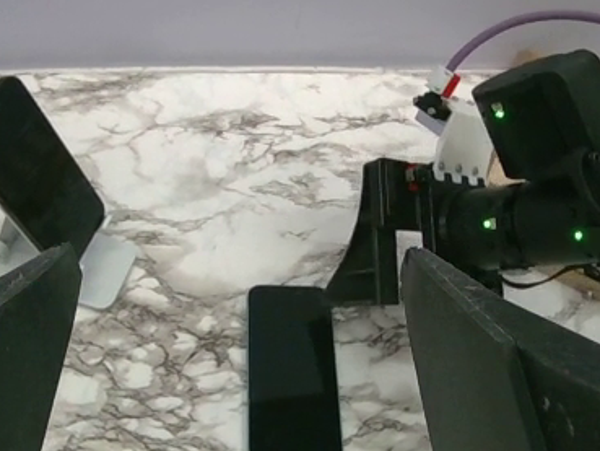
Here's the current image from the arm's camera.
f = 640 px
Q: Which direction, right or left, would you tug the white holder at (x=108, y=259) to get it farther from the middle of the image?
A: Left
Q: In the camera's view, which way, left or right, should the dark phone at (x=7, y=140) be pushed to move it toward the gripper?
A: Right
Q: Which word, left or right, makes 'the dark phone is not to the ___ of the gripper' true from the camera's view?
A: Right
